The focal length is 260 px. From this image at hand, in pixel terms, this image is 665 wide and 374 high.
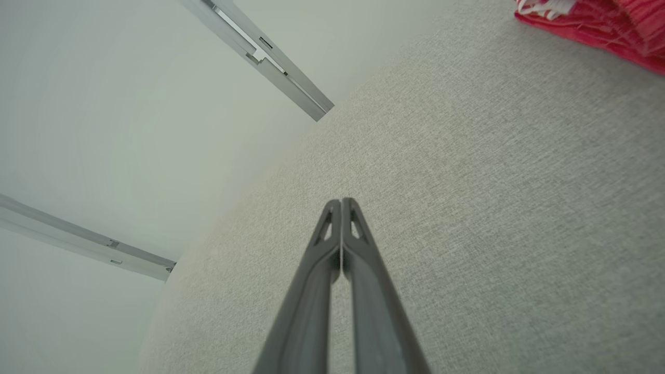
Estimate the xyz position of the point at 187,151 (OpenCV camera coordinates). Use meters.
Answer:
(-0.457, -0.106, 0.810)

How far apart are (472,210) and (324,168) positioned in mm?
186

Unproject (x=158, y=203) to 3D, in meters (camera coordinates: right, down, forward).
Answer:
(-0.646, 0.071, 0.945)

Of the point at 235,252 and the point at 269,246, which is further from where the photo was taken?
the point at 235,252

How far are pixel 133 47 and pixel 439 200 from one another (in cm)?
78.1

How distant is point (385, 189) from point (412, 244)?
59 millimetres

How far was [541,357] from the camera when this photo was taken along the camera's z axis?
0.112 metres

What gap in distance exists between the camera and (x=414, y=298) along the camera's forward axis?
0.163 m

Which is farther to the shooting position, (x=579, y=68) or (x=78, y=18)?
(x=78, y=18)

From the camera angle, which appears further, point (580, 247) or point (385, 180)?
point (385, 180)

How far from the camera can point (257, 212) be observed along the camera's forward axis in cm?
39.3

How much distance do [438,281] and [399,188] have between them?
0.266 feet

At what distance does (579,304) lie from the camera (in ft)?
0.364

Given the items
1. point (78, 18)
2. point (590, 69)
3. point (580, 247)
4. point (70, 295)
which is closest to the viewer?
point (580, 247)

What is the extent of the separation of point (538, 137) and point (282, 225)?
0.854 feet

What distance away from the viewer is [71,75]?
62.9 centimetres

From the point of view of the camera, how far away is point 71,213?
0.941 metres

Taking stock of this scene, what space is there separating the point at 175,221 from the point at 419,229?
1.082m

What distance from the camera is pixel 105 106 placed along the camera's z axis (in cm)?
69.3

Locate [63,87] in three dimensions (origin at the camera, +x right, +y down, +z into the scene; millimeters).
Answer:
(-712, -258, 645)

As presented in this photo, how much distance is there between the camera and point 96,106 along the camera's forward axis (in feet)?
2.261

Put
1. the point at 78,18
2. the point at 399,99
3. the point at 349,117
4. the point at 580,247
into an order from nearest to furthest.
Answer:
the point at 580,247, the point at 399,99, the point at 349,117, the point at 78,18

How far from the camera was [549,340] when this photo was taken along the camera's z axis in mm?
112
